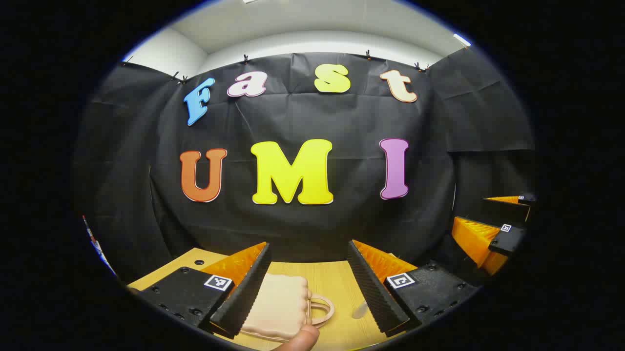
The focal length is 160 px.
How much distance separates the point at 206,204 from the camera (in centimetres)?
58.5

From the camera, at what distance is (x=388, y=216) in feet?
1.971

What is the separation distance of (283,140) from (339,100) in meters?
0.320

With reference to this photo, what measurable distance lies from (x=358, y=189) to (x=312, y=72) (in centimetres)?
66.5

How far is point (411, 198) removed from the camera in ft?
1.973

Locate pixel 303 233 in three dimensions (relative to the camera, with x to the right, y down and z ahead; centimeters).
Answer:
(-3.1, 25.8, 59.1)

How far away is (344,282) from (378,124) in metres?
0.749

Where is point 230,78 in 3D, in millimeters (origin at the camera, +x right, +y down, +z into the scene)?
(-453, -627, 598)

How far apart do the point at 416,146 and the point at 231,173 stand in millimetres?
841

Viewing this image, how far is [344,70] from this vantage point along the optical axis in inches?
23.52

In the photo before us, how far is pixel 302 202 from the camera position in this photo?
23.12 inches

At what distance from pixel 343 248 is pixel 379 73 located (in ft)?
3.361

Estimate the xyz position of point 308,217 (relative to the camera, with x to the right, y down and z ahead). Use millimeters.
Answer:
(-11, 178, 590)

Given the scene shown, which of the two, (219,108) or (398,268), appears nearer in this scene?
(398,268)

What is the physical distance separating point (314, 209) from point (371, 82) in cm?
75.2

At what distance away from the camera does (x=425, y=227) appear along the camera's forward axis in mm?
589

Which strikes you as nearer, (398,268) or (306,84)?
(398,268)

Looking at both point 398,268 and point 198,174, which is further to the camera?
point 198,174

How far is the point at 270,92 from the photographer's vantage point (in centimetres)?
60.2

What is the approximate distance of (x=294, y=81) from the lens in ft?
1.971

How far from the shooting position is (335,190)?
59.1cm
